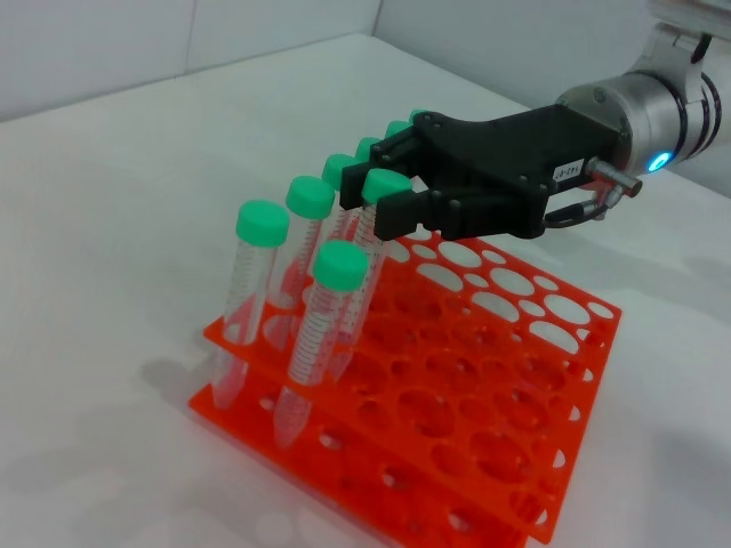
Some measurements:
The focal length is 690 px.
**Relative to the camera, is the rack at <451, 383> nearer than the test tube at <363, 257>?**
No.

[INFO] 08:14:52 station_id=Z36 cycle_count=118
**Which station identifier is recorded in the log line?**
The recorded station identifier is Z36.

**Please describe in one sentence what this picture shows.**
A black robotic gripper is positioned at one of several clear, green-capped tubes standing in a red rack on a white surface.

**Which of these two is further from the camera: the surface at <551, 346>, the surface at <483, 112>?**
The surface at <483, 112>.

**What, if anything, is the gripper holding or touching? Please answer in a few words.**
A tube with a green cap.

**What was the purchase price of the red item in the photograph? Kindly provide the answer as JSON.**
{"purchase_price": null, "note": "The price cannot be determined from the photograph."}

